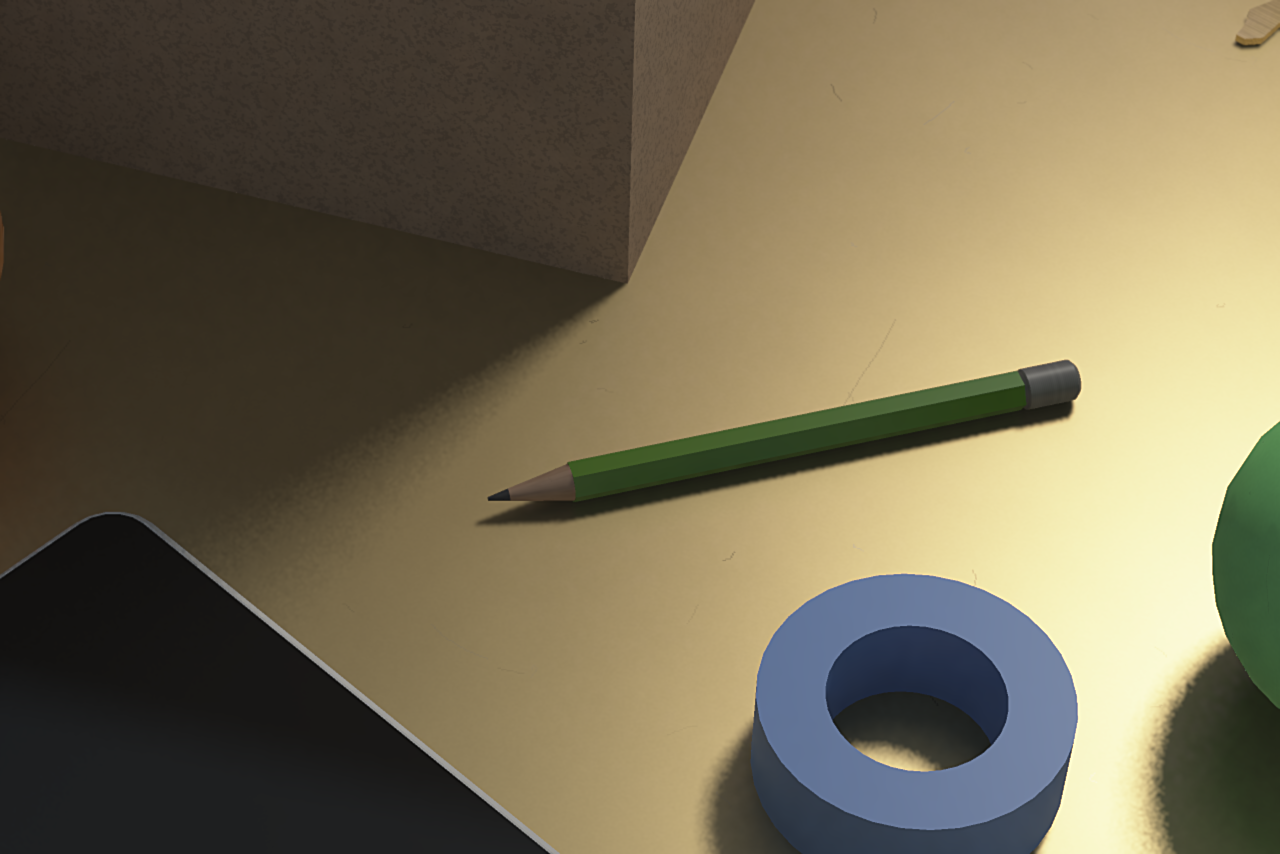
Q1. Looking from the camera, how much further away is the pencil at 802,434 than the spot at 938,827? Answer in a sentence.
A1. Depth-wise, the pencil at 802,434 exceeds the spot at 938,827 by 7.7 cm.

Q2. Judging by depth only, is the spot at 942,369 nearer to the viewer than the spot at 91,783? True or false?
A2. False.

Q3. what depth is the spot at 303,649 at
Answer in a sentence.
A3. The distance from the camera to the spot at 303,649 comes out to 53.2 cm.

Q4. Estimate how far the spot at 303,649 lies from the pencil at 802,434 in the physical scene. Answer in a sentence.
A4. The distance separating the pencil at 802,434 and the spot at 303,649 is roughly 10.8 cm.

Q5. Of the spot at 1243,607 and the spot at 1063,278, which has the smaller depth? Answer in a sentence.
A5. The nearer to the camera, of the spot at 1243,607 and the spot at 1063,278, is the spot at 1243,607.

